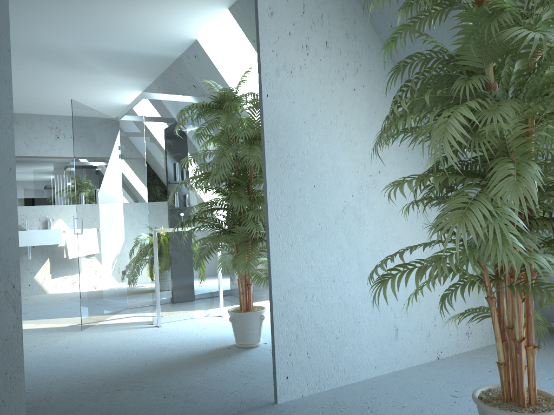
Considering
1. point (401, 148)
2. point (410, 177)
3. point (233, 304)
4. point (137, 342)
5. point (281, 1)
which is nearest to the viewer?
point (410, 177)

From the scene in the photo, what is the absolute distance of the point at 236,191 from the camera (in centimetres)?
233

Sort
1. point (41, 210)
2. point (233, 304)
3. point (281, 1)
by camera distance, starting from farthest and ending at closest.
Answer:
point (281, 1)
point (233, 304)
point (41, 210)

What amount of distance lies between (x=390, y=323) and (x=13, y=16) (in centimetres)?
237

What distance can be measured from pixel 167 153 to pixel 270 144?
20.8 inches

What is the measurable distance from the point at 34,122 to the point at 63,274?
2.02 feet

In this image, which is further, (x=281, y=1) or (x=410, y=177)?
(x=281, y=1)

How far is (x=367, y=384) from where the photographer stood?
2584 millimetres

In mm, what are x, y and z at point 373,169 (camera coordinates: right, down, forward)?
(553, -215, 2746)

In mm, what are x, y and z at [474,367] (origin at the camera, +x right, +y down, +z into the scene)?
(1140, 924, 2773)

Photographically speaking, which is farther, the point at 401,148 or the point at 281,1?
the point at 401,148

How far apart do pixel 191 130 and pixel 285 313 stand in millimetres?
1015

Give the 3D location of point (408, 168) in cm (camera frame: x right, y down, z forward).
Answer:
(79, -24, 288)

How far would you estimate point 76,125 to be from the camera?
1.98m

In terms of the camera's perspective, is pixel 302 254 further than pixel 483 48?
Yes

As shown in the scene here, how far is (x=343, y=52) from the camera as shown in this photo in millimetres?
2670

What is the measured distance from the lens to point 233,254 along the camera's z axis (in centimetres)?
231

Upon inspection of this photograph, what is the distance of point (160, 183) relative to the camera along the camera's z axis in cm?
214

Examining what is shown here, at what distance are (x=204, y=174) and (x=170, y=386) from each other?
0.97 m

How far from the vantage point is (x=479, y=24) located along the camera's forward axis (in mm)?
1551

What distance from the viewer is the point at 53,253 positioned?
192cm

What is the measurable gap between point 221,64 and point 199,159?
48 cm

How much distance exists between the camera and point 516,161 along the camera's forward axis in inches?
60.1
